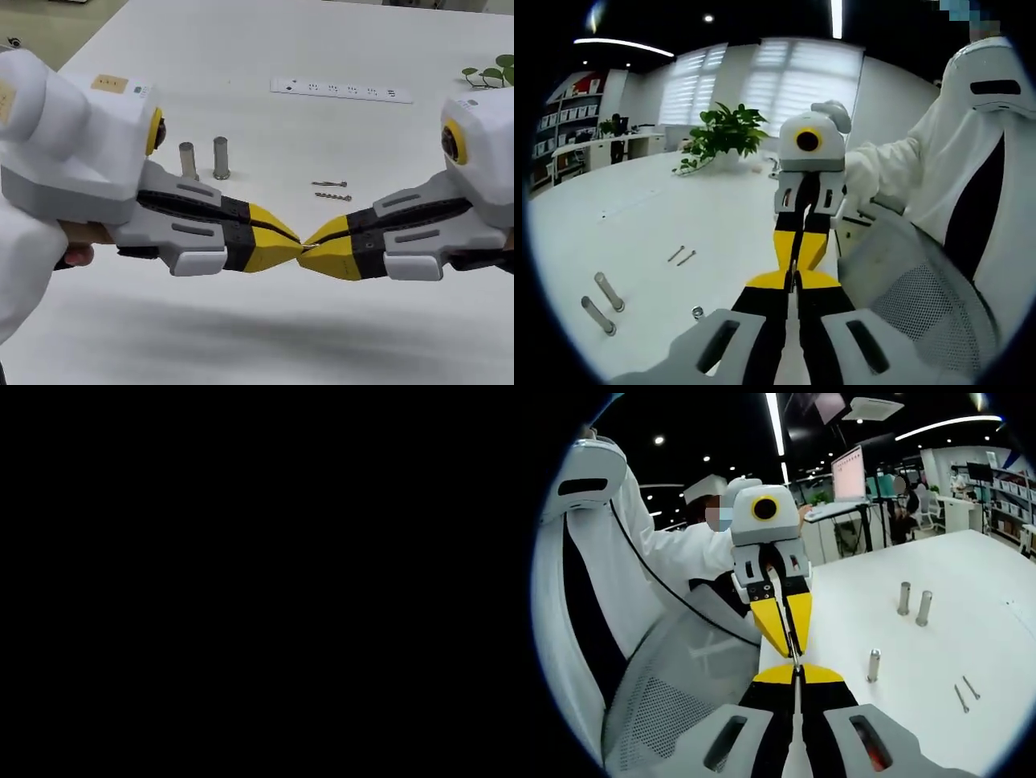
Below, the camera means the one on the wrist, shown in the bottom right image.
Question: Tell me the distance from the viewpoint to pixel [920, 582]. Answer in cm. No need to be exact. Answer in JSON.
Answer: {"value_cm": 33}

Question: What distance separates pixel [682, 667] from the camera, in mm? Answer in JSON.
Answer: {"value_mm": 203}

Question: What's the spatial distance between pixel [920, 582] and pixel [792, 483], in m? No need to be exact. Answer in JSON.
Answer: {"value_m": 5.38}

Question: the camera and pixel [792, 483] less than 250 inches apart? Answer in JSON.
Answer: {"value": true}

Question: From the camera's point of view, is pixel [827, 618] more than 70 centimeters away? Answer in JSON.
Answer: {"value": false}

